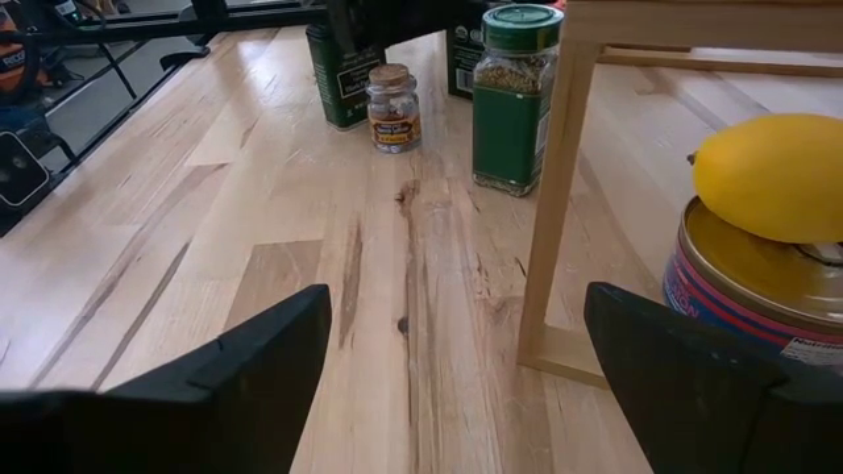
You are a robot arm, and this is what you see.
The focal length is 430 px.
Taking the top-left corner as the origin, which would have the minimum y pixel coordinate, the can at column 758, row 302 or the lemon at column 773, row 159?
the lemon
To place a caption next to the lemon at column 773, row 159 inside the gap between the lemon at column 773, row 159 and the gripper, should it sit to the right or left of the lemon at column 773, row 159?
left
